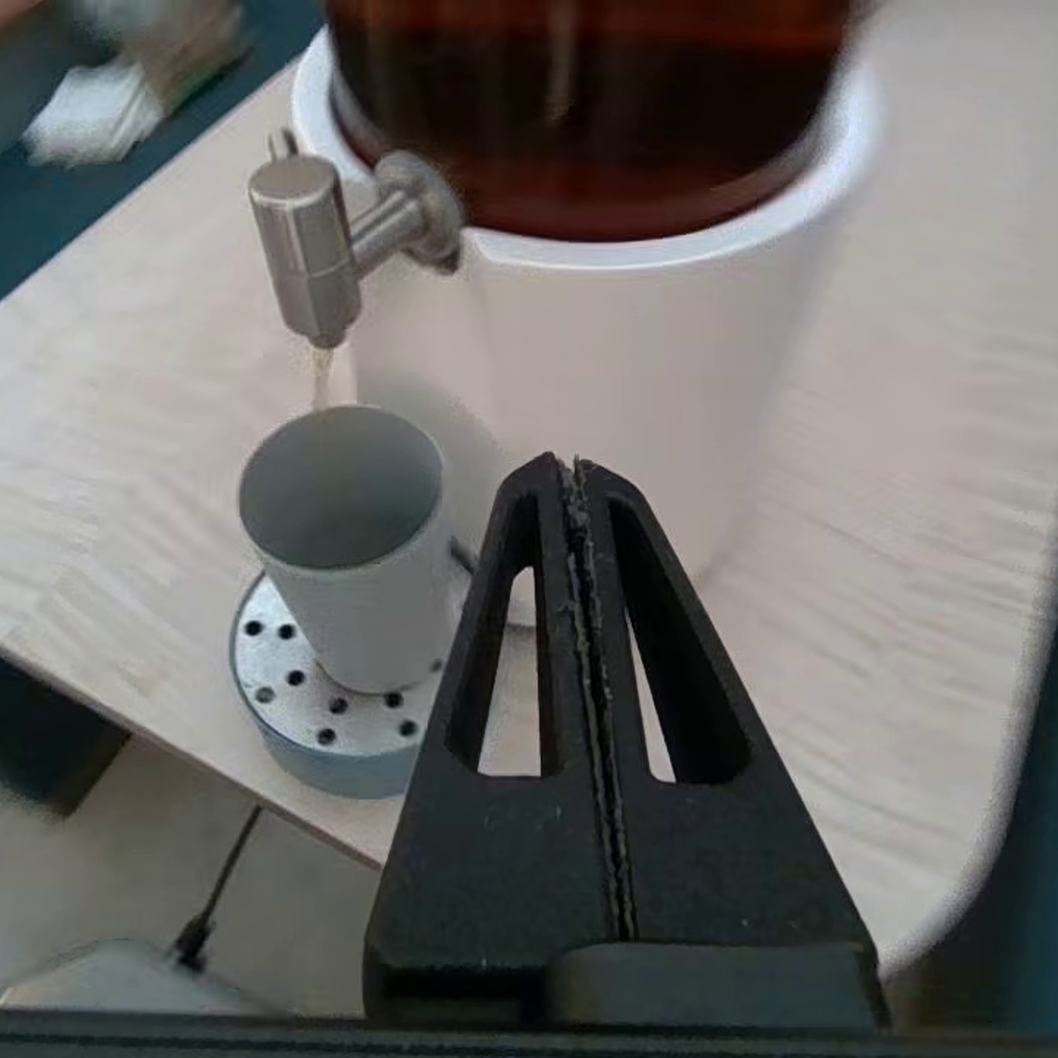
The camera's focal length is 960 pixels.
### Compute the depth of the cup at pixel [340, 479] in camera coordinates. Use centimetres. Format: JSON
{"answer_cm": 36.7}

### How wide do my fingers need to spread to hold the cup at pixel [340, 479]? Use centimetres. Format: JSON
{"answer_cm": 6.6}

